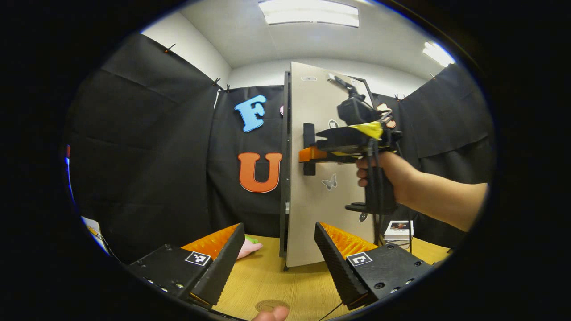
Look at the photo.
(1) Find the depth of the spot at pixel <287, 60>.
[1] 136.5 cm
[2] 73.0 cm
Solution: 1
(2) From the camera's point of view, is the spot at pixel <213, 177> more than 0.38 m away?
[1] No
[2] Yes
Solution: 2
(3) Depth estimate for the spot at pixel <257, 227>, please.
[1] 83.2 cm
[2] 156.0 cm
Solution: 1
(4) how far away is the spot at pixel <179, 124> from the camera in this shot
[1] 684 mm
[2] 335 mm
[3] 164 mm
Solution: 1
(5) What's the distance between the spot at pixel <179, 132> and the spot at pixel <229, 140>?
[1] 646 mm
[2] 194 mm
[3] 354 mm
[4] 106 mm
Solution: 3
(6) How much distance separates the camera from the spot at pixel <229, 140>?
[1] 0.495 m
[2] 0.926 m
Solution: 2
